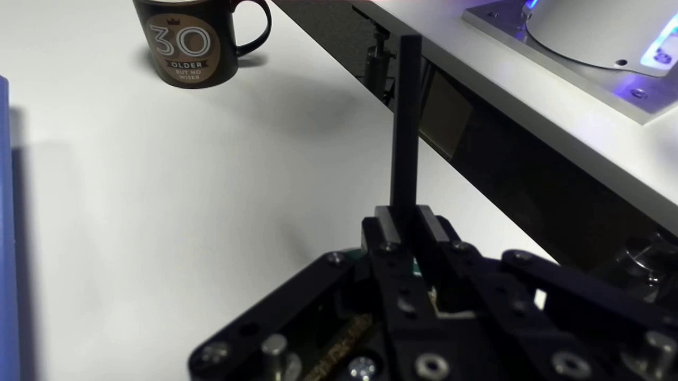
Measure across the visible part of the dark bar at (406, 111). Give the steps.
Real size ≈ 8.1 cm
Endpoints: (402, 215), (410, 34)
Apparent size = √((410 - 402)² + (215 - 34)²) = 181 px
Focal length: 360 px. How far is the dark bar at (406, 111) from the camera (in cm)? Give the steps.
Depth = focal length × real size / apparent size = 360 × 8.1 / 181 = 16.1 cm
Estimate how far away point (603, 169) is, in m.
0.327
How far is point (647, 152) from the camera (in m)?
0.328
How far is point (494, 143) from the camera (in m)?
0.477
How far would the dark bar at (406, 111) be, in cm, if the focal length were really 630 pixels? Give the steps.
Depth = focal length × real size / apparent size = 630 × 8.1 / 181 = 28.2 cm
